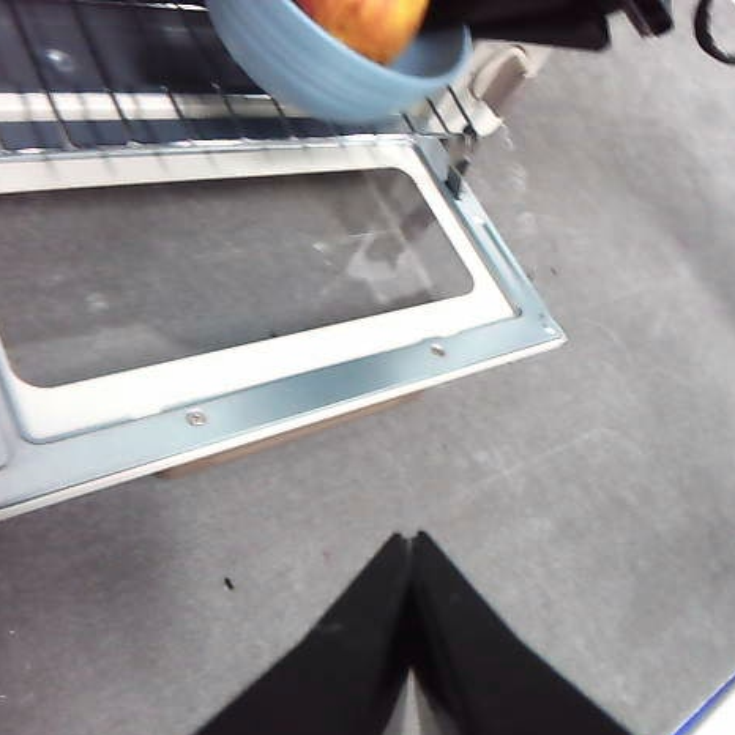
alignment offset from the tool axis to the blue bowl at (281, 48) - Left by 5.1 cm, up by 9.4 cm
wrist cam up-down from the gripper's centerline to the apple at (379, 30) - Up by 10.3 cm
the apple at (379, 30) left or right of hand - Left
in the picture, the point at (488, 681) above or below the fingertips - Below
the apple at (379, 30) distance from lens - 30.5 cm
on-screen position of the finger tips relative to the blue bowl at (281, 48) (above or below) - Below
